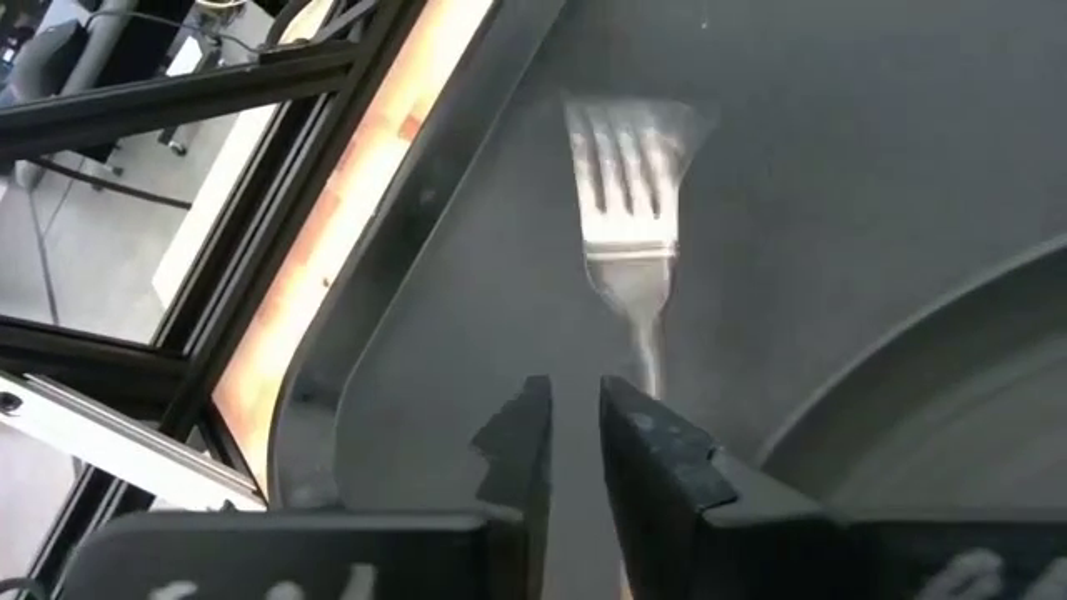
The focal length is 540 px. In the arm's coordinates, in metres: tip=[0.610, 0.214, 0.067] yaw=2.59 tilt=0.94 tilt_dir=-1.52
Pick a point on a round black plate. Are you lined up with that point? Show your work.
Round black plate: pixel (931, 432)
Where the gripper would land if lowered vertically: (700, 428)
Error right in the picture ≈ 0.054 m
Error up in the picture ≈ -0.006 m
Picture right, in the arm's axes = (cos(yaw), sin(yaw)) = (cos(2.59), sin(2.59)) = (-0.852, 0.524)
Picture up, in the arm's axes = (-sin(yaw), cos(yaw)) = (-0.524, -0.852)
Move = error right · picture right + error up · picture up = 0.054 · (-0.852, 0.524) + (-0.006) · (-0.524, -0.852) = (-0.043, 0.033) m
Target = tip + move = (0.610, 0.214) + (-0.043, 0.033) = (0.567, 0.247) m
Distance to move = √((-0.043)² + 0.033²) = 0.054 m
Lined up (within 0.02 m)? 0.054 ≥ 0.02, so no
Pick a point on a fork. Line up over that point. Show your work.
Fork: pixel (636, 190)
Where the gripper would land if lowered vertically: (700, 428)
Error right in the picture ≈ -0.007 m
Error up in the picture ≈ 0.074 m
Picture right, in the arm's axes = (cos(yaw), sin(yaw)) = (cos(2.59), sin(2.59)) = (-0.852, 0.524)
Picture up, in the arm's axes = (-sin(yaw), cos(yaw)) = (-0.524, -0.852)
Move = error right · picture right + error up · picture up = -0.007 · (-0.852, 0.524) + 0.074 · (-0.524, -0.852) = (-0.033, -0.067) m
Target = tip + move = (0.610, 0.214) + (-0.033, -0.067) = (0.577, 0.147) m
Distance to move = √((-0.033)² + (-0.067)²) = 0.075 m
Lined up before the move (within 0.02 m)? 0.075 ≥ 0.02, so no
